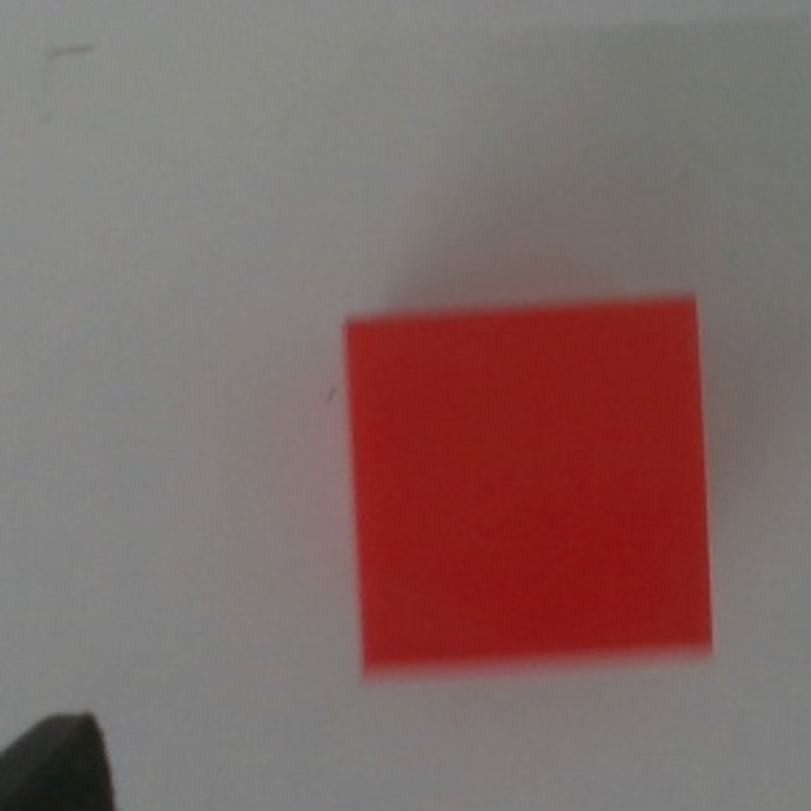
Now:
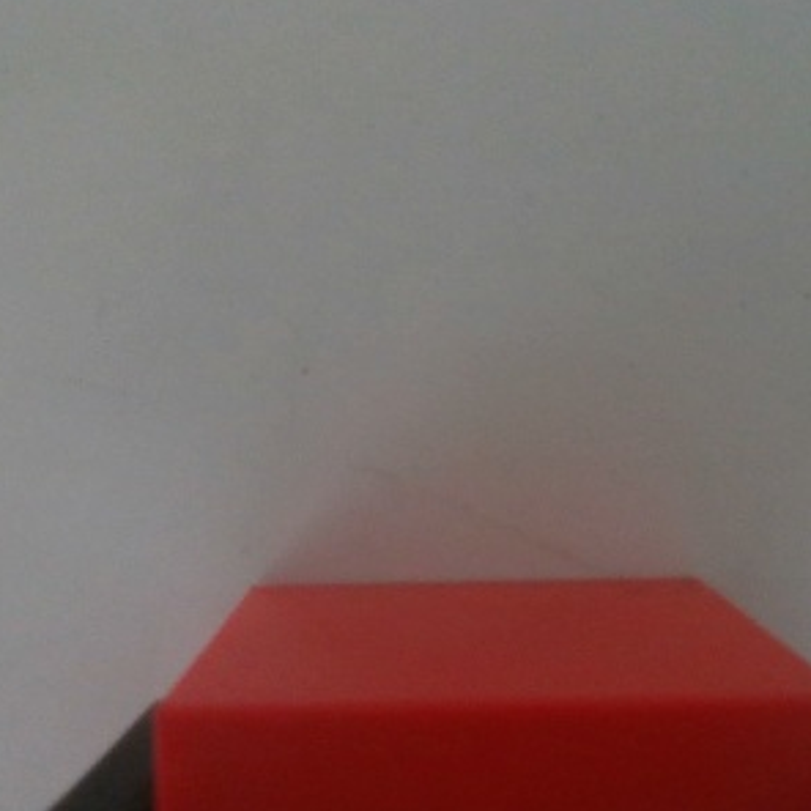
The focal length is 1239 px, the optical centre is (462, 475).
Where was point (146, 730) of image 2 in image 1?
on the gripper
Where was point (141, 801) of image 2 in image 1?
on the gripper
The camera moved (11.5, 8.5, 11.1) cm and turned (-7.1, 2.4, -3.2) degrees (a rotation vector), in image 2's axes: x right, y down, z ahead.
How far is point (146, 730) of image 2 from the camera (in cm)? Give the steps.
Match in image 1: it moves with the camera, so can't triangulate
Estimated depth ≈ 11.0 cm
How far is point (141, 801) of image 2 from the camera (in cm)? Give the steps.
Match in image 1: it moves with the camera, so can't triangulate
Estimated depth ≈ 9.7 cm
